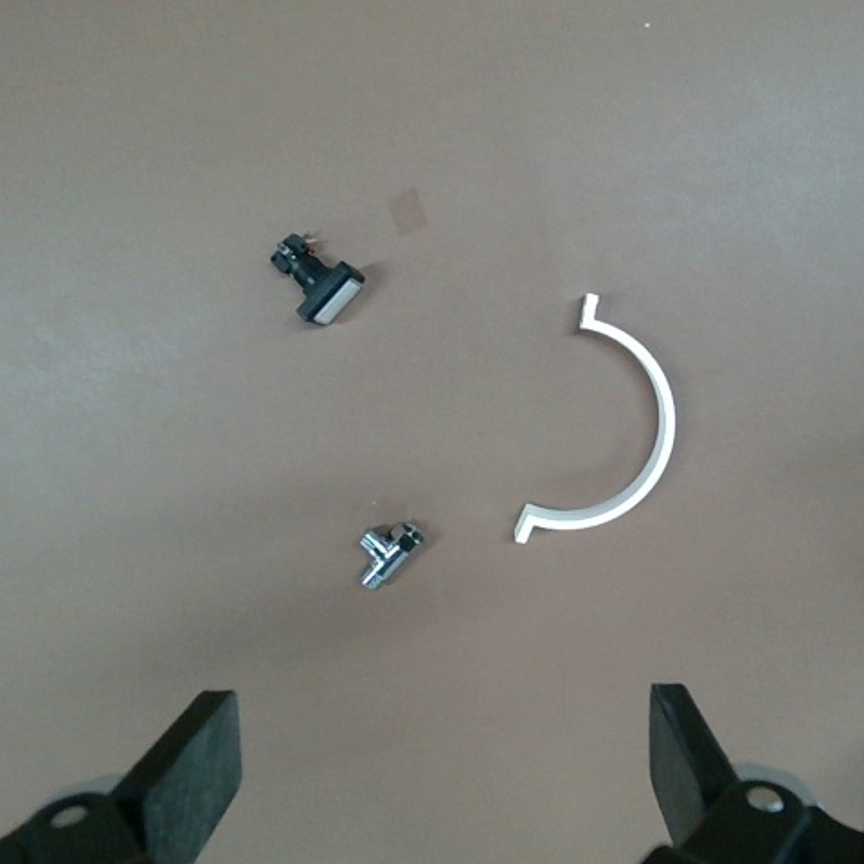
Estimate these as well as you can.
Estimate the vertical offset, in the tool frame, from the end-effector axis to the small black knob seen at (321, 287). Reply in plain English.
The up/down offset of the small black knob seen at (321, 287) from the tool axis, in the gripper's own frame, is 143 mm up.

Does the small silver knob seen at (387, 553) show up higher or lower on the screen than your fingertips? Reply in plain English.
In the photo, the small silver knob seen at (387, 553) appears higher than the fingertips.

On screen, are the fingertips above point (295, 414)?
No.

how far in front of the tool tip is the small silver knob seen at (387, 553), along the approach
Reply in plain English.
Moving straight along its axis, the tool tip reaches the level of the small silver knob seen at (387, 553) after 374 mm.

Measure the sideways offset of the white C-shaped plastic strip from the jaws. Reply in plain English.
Centering the tool tip on the white C-shaped plastic strip calls for a sideways translation of 141 mm right.

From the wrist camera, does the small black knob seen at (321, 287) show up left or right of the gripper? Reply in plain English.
With respect to the fingers, the small black knob seen at (321, 287) is located on the left.

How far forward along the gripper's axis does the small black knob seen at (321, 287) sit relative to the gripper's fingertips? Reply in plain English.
The along-axis distance from the fingertips to the small black knob seen at (321, 287) works out to 357 mm.

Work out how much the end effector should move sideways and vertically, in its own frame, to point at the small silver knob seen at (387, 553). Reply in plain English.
In the gripper's own frame, pointing the fingers straight at the small silver knob seen at (387, 553) calls for a shift of 71 mm left and 59 mm down.

